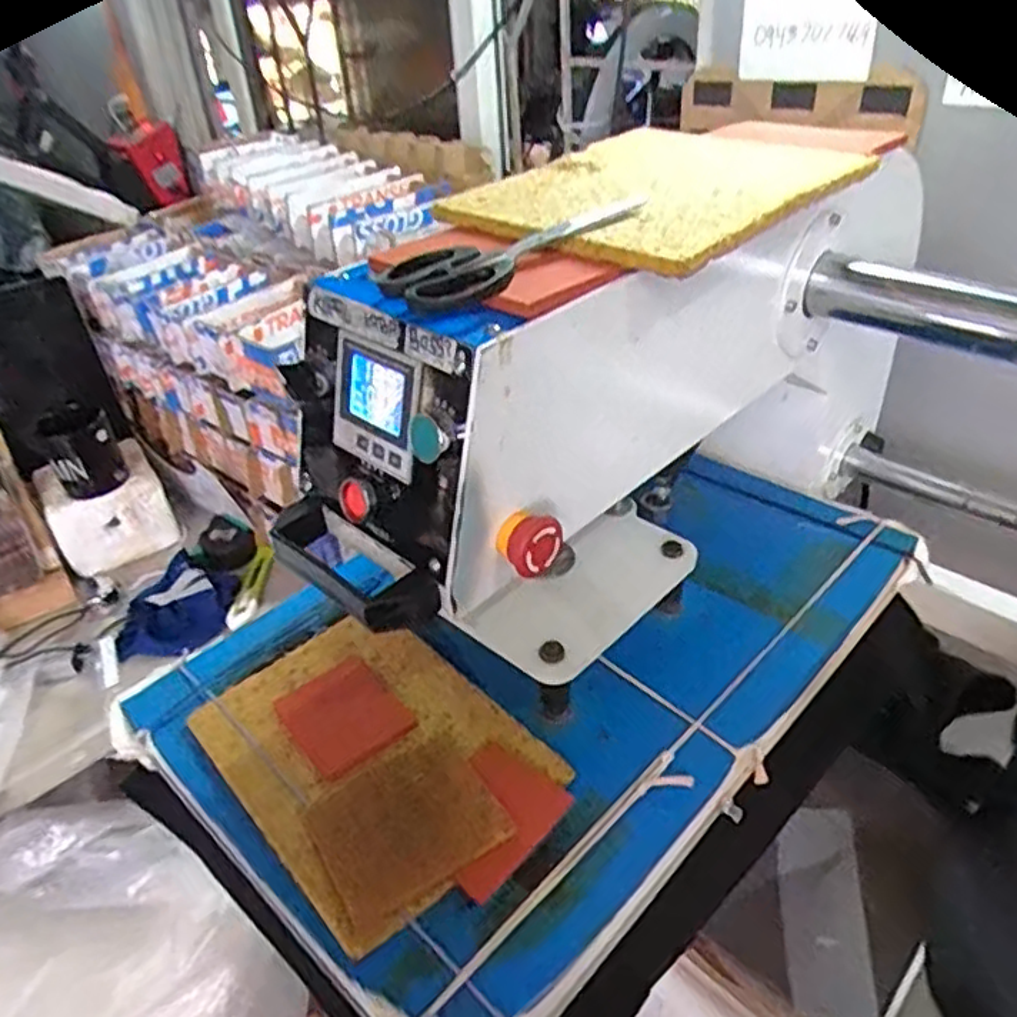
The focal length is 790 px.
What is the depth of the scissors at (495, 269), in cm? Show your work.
Edges: (374, 280), (641, 209)
Real span across the line of sight ≈ 16.8 cm
Span in the image = √((641 − 374)² + (280 − 209)²) = 276 px
Distance from the camera = focal length × real span / span in the image = 790 × 16.8 / 276 = 48.1 cm
